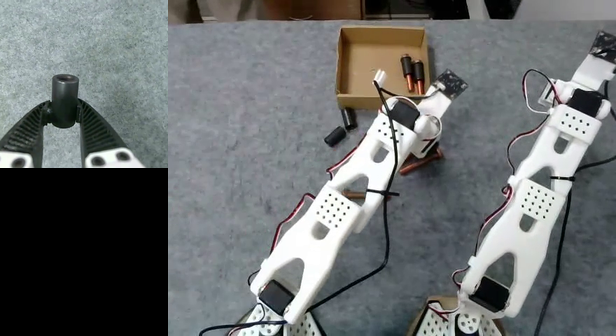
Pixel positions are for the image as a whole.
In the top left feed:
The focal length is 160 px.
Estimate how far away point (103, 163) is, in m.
0.078
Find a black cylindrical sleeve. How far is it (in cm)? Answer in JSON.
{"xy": [65, 88], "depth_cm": 11.0}
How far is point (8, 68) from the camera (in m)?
0.178
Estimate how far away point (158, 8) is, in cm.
17.6
